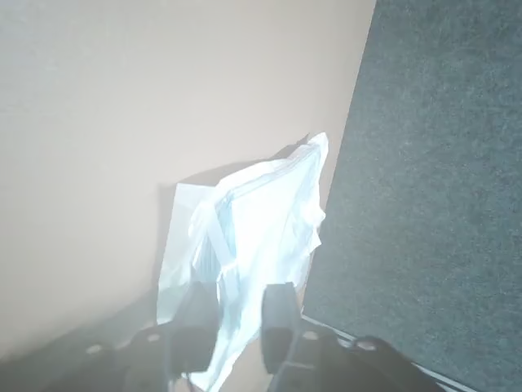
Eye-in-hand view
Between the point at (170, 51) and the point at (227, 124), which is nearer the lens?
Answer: point at (170, 51)
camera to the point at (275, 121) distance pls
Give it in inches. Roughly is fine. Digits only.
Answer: 9
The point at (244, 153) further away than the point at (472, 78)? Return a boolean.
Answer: False
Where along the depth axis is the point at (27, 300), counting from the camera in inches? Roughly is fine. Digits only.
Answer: 4
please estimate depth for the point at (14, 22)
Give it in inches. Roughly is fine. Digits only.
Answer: 3
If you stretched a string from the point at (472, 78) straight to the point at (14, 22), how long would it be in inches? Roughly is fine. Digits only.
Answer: 23
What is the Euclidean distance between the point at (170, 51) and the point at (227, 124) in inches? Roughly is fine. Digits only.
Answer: 2
